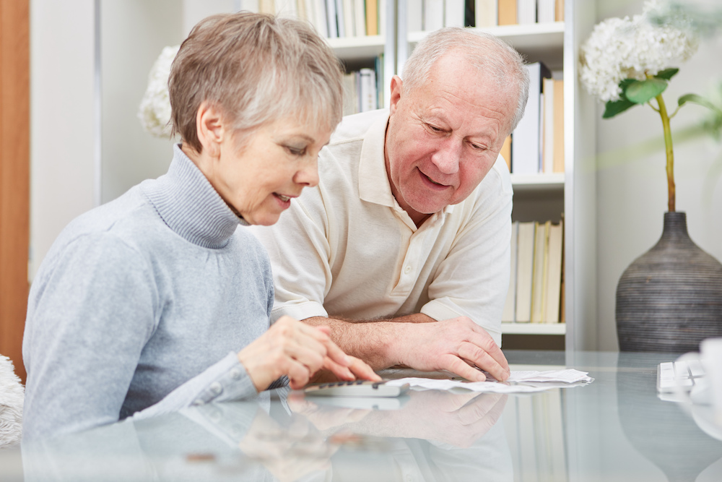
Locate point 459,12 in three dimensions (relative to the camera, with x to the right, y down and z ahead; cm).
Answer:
(30, -70, 207)

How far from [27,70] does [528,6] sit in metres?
1.70

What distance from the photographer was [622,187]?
229 centimetres

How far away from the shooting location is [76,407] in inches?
27.0

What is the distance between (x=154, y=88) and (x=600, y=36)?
138 centimetres

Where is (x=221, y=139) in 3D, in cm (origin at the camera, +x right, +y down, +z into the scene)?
(-18, -13, 88)

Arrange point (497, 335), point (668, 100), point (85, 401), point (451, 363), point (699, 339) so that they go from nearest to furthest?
point (85, 401)
point (451, 363)
point (497, 335)
point (699, 339)
point (668, 100)

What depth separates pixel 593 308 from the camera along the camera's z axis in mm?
2248

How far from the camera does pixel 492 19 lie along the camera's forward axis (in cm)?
206

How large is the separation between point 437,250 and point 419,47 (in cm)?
45

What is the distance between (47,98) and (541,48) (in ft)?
5.74

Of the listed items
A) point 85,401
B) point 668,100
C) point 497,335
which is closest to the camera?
point 85,401

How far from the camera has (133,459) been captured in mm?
481

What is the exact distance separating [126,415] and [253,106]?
1.33 ft

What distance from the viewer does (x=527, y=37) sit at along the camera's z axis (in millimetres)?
2018

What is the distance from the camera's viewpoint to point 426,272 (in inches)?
61.6

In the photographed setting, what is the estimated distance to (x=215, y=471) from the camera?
448 mm

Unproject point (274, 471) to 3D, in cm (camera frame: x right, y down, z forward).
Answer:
(-6, 15, 45)

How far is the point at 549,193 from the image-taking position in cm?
219

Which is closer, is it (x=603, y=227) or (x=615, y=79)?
(x=615, y=79)

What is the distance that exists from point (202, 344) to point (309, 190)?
66 centimetres

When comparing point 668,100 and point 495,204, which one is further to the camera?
point 668,100

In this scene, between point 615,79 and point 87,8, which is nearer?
point 615,79
